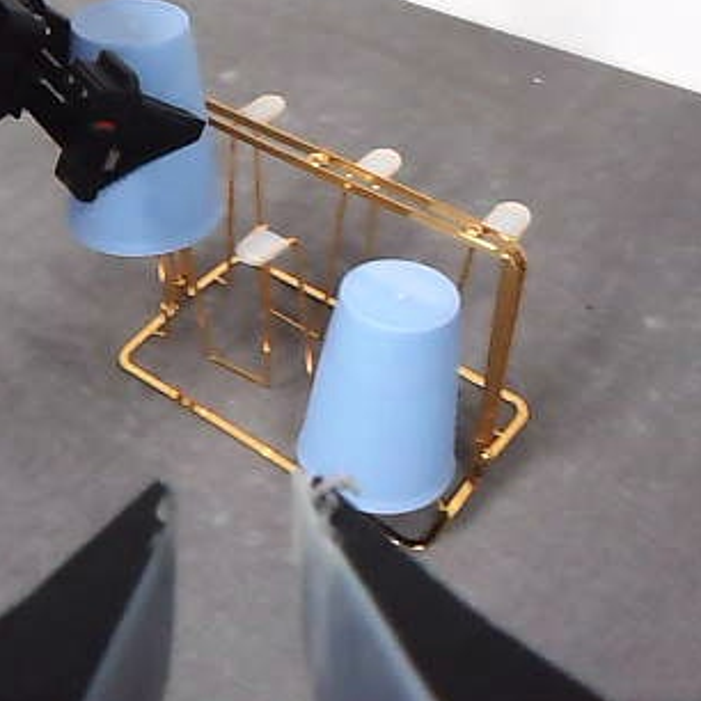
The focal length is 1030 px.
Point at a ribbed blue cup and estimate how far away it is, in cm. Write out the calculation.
Position in the image: (379, 429)
Edge pixels: (374, 511), (384, 260)
Span in pixels = √((384 - 374)² + (511 - 260)²) = 251 px
Actual span ≈ 12.4 cm
Distance from the camera = focal length × actual span / span in pixels = 1030 × 12.4 / 251 = 50.9 cm
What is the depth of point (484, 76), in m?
0.855
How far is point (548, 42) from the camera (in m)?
0.891
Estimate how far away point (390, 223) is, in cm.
72.9
